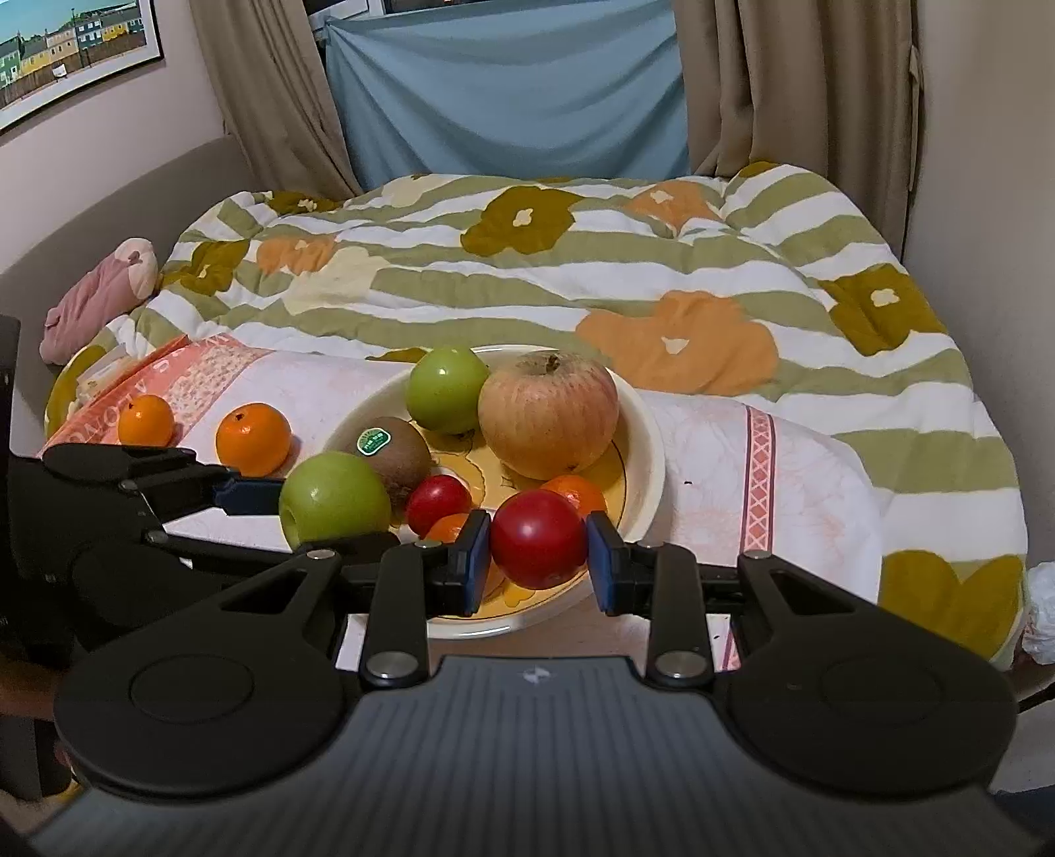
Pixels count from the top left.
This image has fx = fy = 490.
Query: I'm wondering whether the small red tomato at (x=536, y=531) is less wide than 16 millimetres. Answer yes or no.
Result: No
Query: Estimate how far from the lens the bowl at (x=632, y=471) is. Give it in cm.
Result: I'd say 26.0 centimetres.
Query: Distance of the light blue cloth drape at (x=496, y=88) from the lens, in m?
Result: About 1.268 metres from the camera.
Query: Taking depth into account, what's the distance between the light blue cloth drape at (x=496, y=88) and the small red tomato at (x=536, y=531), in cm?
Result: roughly 152.3 centimetres
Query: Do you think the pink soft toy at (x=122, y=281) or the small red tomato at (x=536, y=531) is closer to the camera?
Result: The small red tomato, I think.
